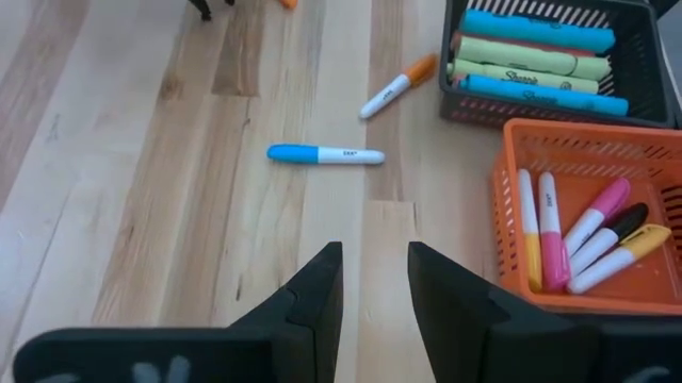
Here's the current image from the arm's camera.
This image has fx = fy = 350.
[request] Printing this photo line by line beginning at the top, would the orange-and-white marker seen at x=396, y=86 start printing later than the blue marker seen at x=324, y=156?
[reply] no
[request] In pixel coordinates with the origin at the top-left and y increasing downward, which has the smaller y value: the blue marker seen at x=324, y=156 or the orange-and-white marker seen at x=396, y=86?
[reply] the orange-and-white marker
